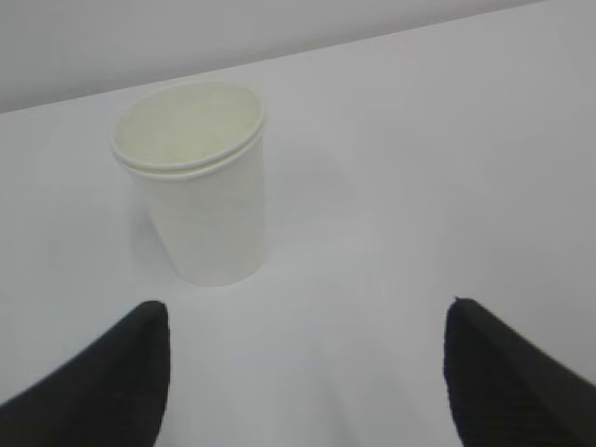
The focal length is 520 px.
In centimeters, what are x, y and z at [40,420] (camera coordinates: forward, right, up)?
(7.4, -3.6, -2.7)

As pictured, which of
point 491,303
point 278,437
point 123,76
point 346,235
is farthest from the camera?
point 123,76

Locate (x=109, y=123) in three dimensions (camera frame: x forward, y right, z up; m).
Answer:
(0.415, -0.150, 0.080)

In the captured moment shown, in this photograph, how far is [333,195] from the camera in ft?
1.077

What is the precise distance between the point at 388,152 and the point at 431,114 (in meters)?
0.059

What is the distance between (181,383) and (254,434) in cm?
4.3

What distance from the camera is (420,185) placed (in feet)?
1.079

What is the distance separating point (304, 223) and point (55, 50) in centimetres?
28.4

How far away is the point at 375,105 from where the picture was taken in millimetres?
405

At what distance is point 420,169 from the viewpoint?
341 millimetres

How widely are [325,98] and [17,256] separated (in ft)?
0.816

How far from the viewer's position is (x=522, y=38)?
472mm

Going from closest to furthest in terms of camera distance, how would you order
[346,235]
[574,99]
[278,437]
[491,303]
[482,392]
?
[482,392] < [278,437] < [491,303] < [346,235] < [574,99]

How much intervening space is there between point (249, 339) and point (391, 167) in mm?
156

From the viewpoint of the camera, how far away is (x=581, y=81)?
408 mm

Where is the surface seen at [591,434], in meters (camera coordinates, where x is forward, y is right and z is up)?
(0.069, 0.038, -0.027)

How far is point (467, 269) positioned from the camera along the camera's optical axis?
275 mm

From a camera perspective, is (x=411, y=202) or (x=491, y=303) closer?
(x=491, y=303)

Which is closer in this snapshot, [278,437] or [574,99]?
[278,437]

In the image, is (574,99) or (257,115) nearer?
(257,115)

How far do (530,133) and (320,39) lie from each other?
23.5 centimetres

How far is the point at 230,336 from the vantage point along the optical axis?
25.7cm

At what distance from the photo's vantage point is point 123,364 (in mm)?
95
